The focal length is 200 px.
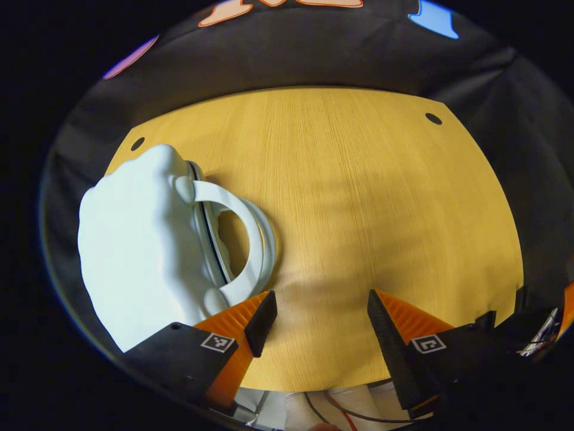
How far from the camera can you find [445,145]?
1.102ft

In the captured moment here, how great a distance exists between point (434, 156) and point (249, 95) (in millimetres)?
516

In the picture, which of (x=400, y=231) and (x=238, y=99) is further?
(x=238, y=99)

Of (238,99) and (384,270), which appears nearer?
(384,270)

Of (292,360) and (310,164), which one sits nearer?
(292,360)

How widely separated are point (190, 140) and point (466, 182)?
655mm

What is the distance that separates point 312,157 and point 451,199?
0.300 meters

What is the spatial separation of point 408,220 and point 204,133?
0.469m

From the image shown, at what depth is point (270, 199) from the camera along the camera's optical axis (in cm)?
29.9

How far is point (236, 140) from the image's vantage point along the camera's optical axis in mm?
356

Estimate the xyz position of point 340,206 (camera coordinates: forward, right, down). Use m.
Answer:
(0.288, 0.083, -0.016)

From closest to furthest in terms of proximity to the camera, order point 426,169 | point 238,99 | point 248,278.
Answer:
point 248,278
point 426,169
point 238,99

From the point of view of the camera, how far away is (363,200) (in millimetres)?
289

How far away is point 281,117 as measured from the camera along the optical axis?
1.247ft

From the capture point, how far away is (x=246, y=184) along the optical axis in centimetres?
31.2

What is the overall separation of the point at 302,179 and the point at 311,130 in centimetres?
14.3

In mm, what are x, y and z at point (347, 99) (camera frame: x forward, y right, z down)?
(405, 143, -354)

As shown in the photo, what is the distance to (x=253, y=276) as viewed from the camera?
0.198 meters

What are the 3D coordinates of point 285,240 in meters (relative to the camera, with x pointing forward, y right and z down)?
(0.272, -0.003, 0.041)

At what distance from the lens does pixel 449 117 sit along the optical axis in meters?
0.385

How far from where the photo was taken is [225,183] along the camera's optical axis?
315 mm

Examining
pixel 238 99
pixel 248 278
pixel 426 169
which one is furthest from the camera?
pixel 238 99

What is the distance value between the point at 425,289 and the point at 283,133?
417 millimetres
